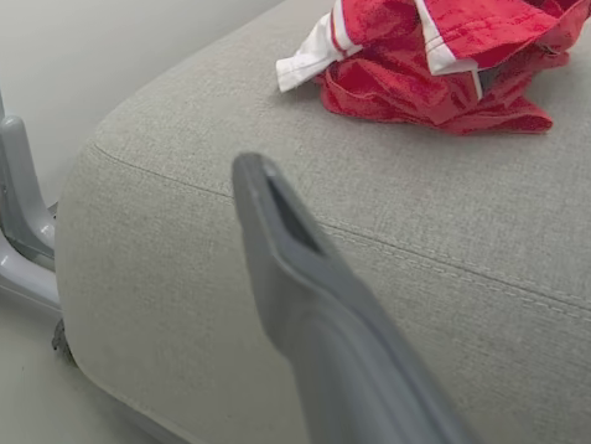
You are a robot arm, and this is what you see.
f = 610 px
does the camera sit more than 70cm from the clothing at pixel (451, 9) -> Nope
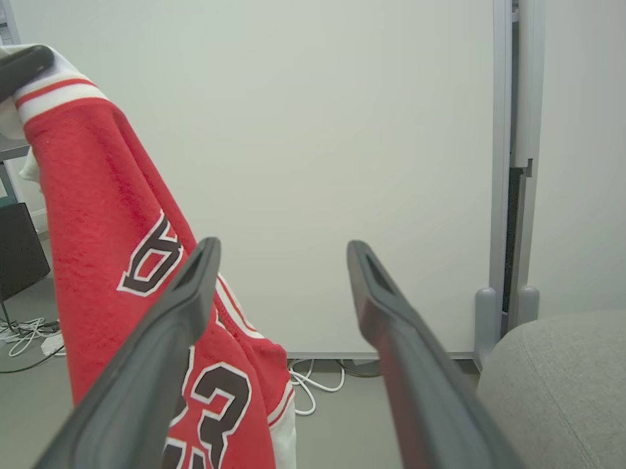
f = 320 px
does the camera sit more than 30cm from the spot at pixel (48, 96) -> Nope
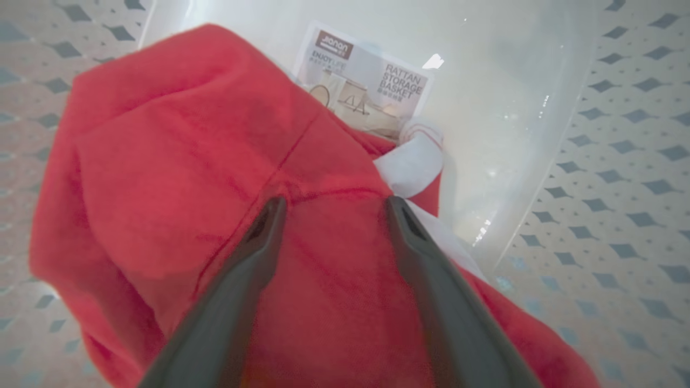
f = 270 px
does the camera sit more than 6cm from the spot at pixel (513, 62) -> Yep
